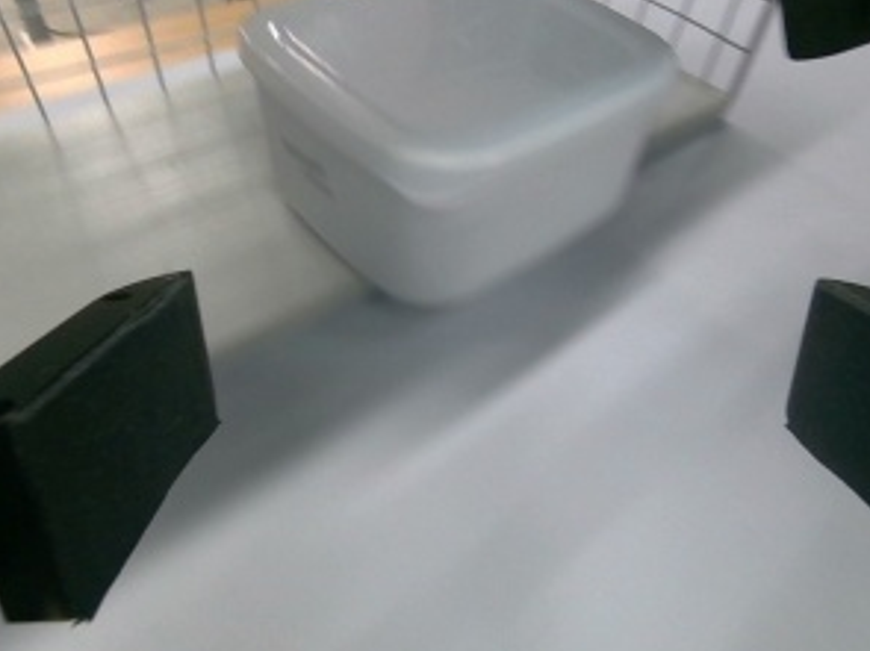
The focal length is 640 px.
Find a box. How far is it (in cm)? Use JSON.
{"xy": [458, 128], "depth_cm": 17.3}
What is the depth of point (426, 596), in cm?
16.9
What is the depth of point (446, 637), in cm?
16.3
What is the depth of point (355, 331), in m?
0.227
